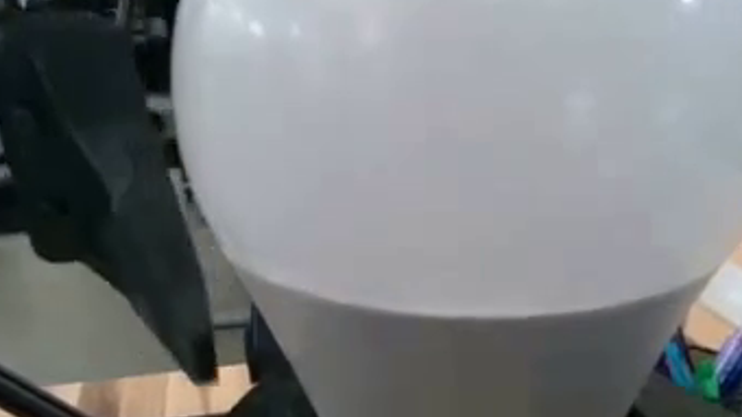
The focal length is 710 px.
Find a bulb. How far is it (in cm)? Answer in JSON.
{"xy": [487, 36], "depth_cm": 5.3}
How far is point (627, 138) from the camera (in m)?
0.054
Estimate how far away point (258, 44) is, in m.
0.058
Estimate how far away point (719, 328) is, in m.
0.690
